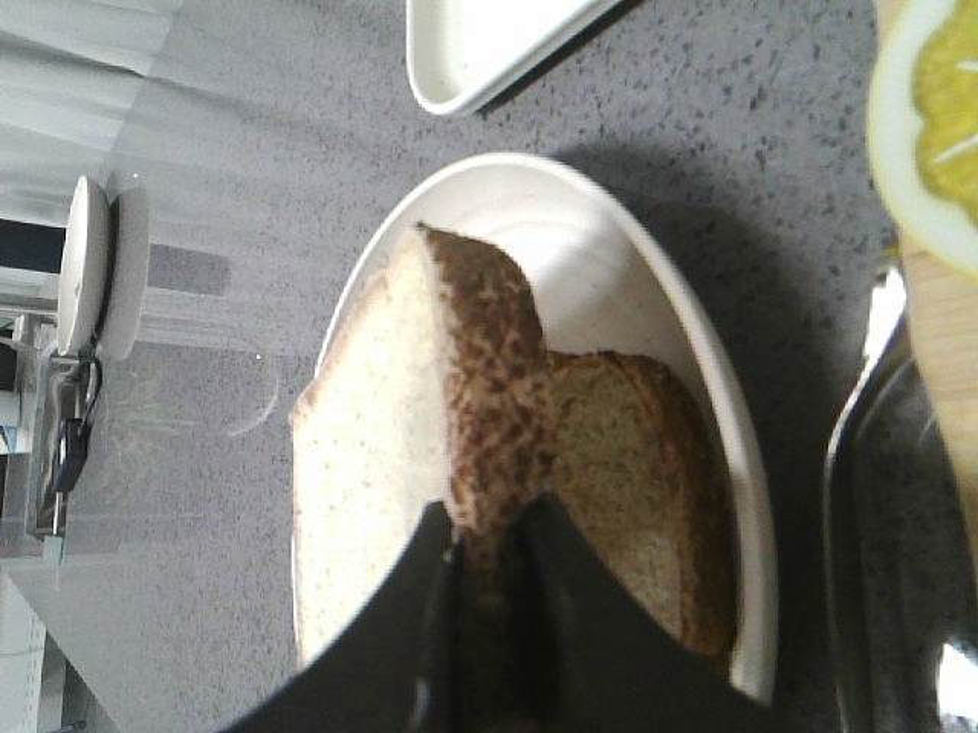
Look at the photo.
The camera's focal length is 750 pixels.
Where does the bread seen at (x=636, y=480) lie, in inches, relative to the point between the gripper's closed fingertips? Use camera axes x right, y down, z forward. (1.1, -0.2, 1.3)
